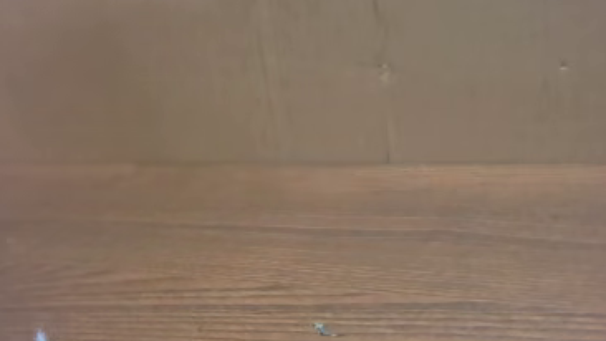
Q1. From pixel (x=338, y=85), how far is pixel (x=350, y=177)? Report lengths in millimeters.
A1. roughly 112 millimeters

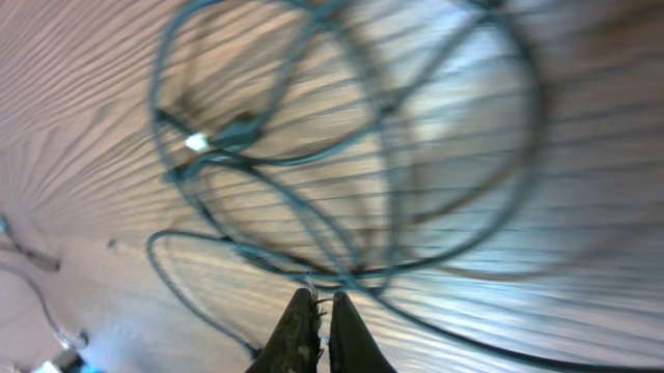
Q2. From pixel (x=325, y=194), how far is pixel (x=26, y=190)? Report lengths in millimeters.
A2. roughly 449 millimeters

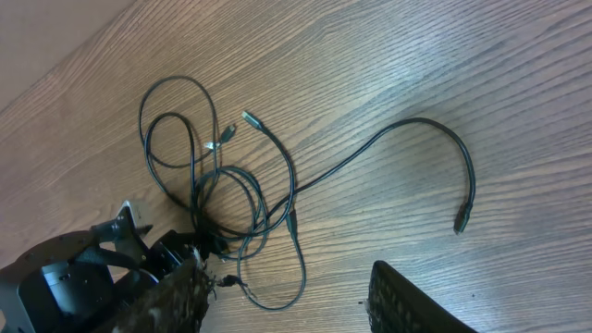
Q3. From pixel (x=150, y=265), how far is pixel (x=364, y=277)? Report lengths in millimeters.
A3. roughly 254 millimeters

